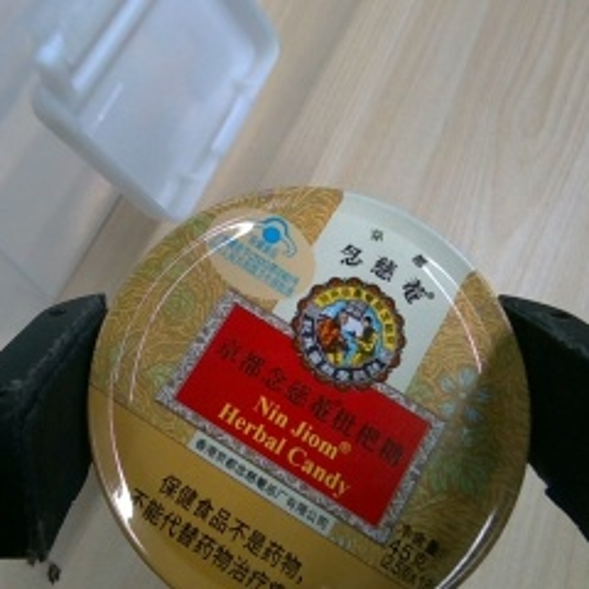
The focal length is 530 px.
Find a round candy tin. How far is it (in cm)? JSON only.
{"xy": [307, 386], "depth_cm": 7.9}
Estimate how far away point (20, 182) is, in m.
0.20
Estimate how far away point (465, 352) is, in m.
0.08
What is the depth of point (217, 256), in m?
0.08
